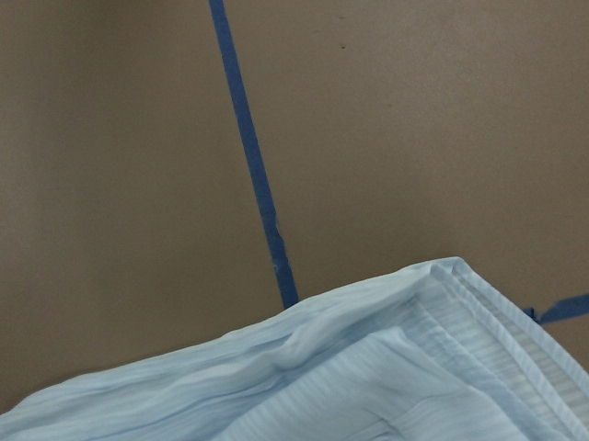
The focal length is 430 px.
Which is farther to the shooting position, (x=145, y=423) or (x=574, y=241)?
(x=145, y=423)

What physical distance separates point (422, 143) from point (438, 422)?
0.151 meters

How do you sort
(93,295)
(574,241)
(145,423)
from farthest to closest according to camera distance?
(93,295)
(145,423)
(574,241)

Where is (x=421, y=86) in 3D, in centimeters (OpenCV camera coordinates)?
(7.5, -7.9, 25.4)

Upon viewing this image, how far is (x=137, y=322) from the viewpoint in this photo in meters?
0.263

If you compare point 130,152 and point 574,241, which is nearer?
point 574,241

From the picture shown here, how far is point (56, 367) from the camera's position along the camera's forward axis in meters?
0.268

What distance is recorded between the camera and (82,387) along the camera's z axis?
259 mm

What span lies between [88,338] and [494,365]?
23.7 cm

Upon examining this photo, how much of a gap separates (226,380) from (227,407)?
0.047 ft

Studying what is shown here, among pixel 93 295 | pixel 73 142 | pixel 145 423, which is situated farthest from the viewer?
pixel 73 142

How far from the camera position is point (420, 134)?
0.250 m

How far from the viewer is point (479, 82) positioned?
0.248 metres

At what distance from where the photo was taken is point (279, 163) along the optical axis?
0.264m

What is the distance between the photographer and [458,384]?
0.709ft

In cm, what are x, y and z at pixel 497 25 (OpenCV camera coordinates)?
(12.0, -11.5, 25.2)

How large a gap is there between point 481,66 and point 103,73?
9.86 inches

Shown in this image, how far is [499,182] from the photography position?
235mm

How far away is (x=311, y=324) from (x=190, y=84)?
0.176 metres

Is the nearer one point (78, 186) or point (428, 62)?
point (428, 62)

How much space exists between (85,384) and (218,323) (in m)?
0.092

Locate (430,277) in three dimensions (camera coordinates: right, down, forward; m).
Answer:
(0.073, 0.032, 0.232)

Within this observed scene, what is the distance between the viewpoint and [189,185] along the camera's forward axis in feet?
0.898
